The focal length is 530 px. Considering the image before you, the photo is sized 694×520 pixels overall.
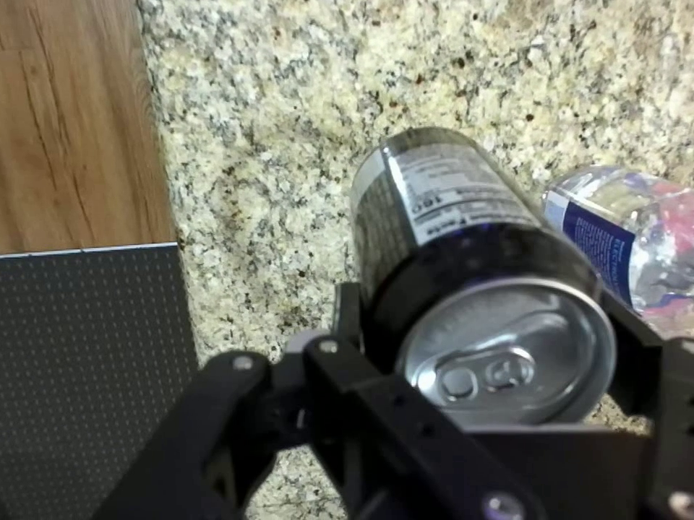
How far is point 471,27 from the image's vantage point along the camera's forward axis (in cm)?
32.7

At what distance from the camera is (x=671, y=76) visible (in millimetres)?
338

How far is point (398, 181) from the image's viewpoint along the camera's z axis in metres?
0.168

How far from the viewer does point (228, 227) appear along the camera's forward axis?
0.365 meters

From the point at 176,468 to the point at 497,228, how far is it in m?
0.089

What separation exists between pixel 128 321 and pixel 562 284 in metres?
1.287

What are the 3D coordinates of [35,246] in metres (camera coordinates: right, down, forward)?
(-0.684, -0.029, 1.206)

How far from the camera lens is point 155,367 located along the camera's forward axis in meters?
1.311

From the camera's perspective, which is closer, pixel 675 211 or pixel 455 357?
pixel 455 357

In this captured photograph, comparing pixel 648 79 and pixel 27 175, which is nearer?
pixel 648 79

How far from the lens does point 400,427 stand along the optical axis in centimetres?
8.7

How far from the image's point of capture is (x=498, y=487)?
0.233 ft

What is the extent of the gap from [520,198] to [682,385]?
0.070m

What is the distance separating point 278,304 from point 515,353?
27.1cm

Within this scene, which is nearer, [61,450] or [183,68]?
[183,68]

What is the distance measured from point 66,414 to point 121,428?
0.134 metres

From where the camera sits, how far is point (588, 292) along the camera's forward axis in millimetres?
123

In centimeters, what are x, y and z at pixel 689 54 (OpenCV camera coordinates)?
(22.3, -13.4, 33.4)

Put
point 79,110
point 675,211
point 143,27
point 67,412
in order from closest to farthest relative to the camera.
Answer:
point 675,211 < point 143,27 < point 79,110 < point 67,412

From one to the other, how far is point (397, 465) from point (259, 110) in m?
0.298

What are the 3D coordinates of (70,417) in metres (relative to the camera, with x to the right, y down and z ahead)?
(-0.680, 0.389, 1.349)

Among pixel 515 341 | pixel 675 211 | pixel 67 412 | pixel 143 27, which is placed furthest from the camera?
pixel 67 412

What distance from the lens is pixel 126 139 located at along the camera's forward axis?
3.726 ft
